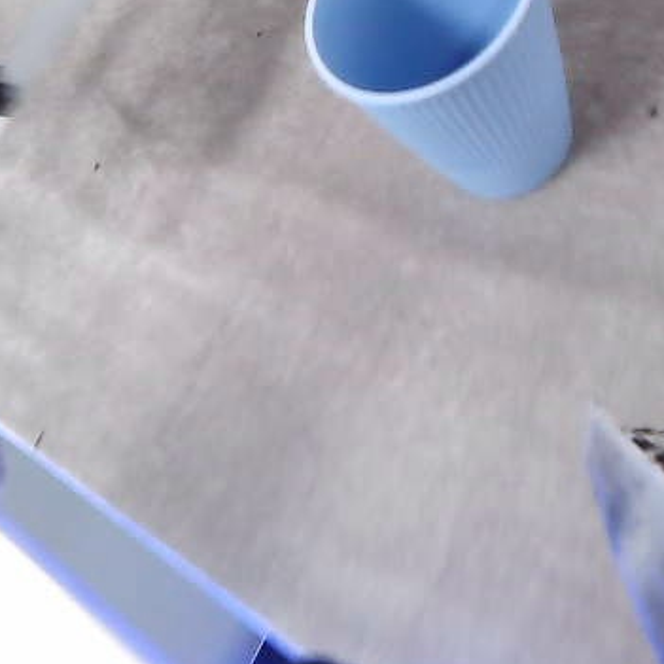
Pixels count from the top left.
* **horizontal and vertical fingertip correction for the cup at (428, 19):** right by 5.2 centimetres, then up by 4.5 centimetres
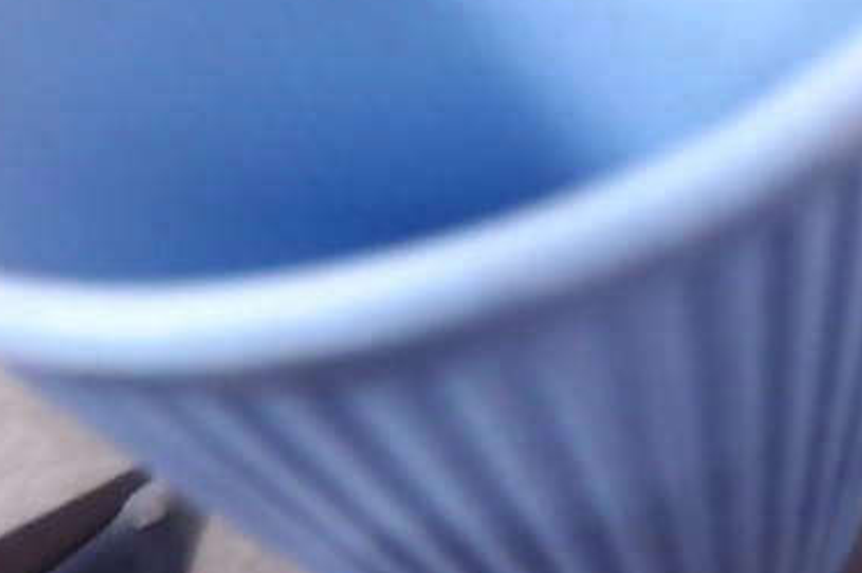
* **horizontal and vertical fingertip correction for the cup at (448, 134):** left by 1.3 centimetres, then up by 4.2 centimetres
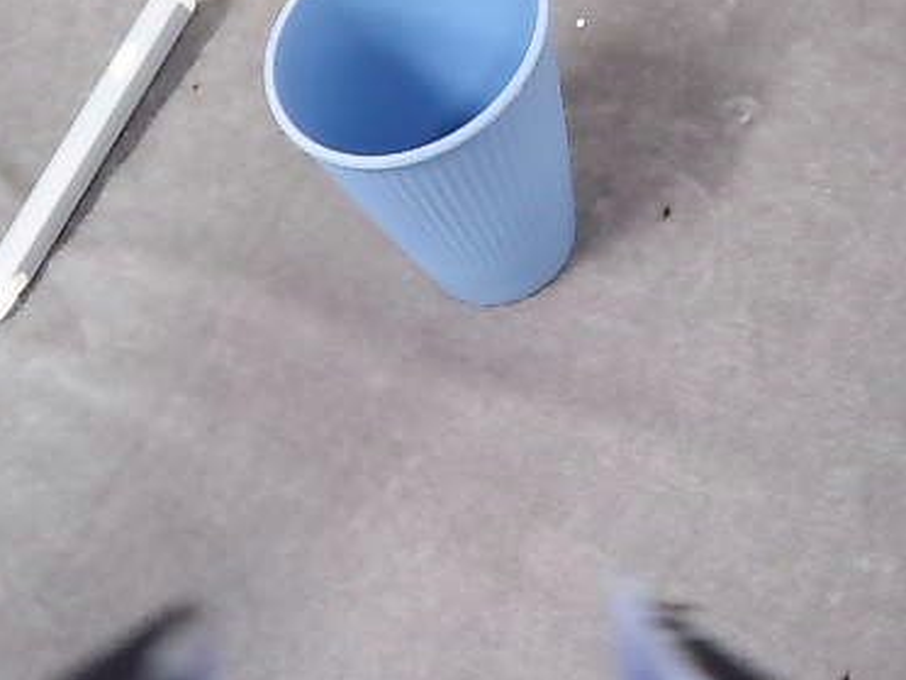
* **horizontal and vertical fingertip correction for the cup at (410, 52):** left by 0.3 centimetres, then up by 5.2 centimetres
